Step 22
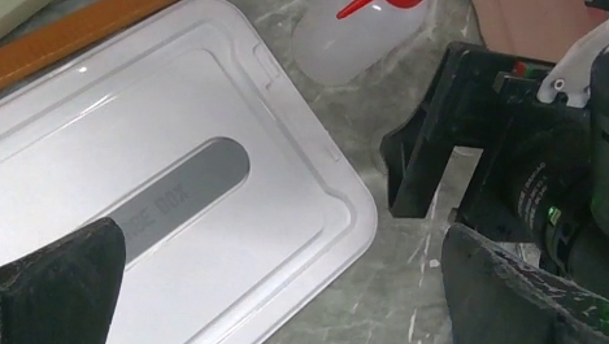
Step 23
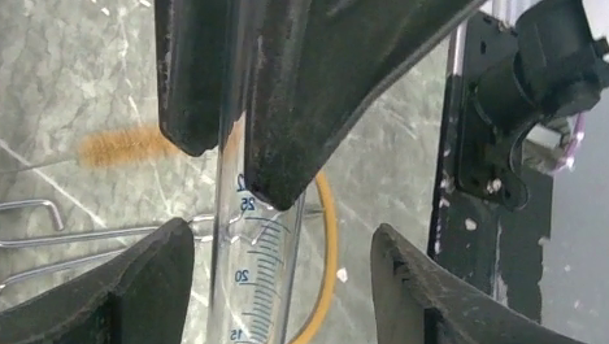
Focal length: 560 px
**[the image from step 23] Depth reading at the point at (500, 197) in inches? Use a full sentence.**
Measured from the camera, the point at (500, 197) is 20.0 inches away.

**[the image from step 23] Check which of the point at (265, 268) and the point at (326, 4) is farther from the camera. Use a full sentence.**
Between the point at (265, 268) and the point at (326, 4), the more distant from the lens is the point at (265, 268).

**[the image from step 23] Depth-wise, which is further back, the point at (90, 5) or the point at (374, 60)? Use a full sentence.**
Out of the point at (90, 5) and the point at (374, 60), the one further from the camera is the point at (90, 5).

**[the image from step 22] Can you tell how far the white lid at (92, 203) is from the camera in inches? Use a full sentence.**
The estimated depth of the white lid at (92, 203) from the camera is 13.3 inches.

